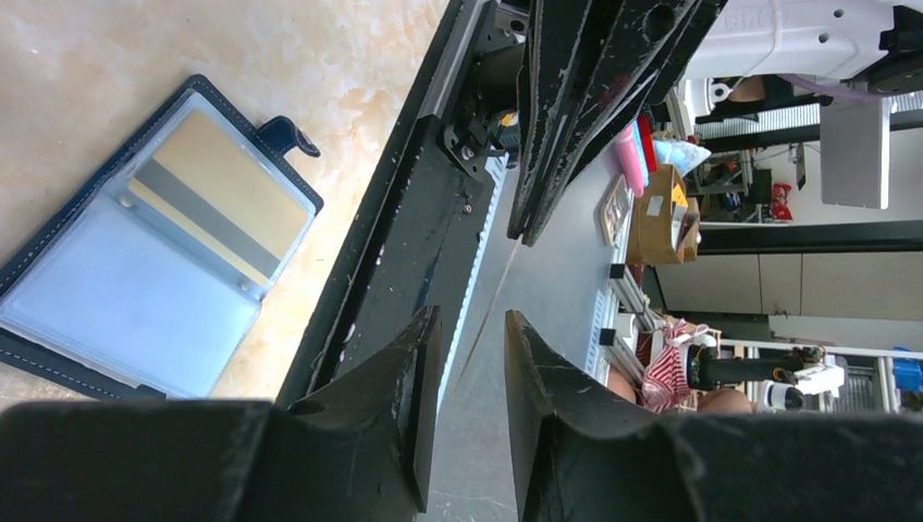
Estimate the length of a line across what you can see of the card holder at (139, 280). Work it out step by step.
Actual size ≈ 15.7 cm
Edge pixels: (71, 388), (238, 111)
Size in pixels = √((238 - 71)² + (388 - 111)²) = 323 px
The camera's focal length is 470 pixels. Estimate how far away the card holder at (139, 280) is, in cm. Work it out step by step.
Depth = focal length · actual size / size in pixels = 470 · 15.7 / 323 = 22.8 cm
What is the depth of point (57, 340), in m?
0.190
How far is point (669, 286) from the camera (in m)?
4.998
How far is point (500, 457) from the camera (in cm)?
51.2
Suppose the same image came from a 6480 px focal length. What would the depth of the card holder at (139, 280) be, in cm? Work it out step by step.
Depth = focal length · actual size / size in pixels = 6480 · 15.7 / 323 = 315.0 cm
